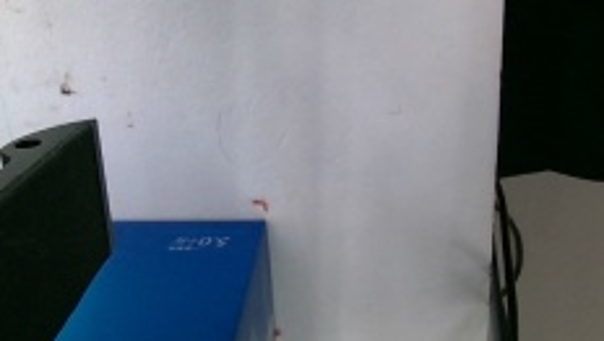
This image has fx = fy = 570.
[request] Measure point (x=97, y=16) to the box near (x=152, y=337), straight line.
Options: 2cm | 9cm | 18cm | 5cm
[reply] 18cm
[request] Please identify which of point (x=331, y=230) and the box near (x=152, y=337) is nearest the camera.
Options: point (x=331, y=230) | the box near (x=152, y=337)
[reply] the box near (x=152, y=337)
[request] Of the two, point (x=97, y=16) and point (x=279, y=305), which is closest to the camera?
Options: point (x=97, y=16) | point (x=279, y=305)
[reply] point (x=97, y=16)
[request] Depth of point (x=186, y=290) from the viewer?
Options: 14cm | 30cm
[reply] 30cm
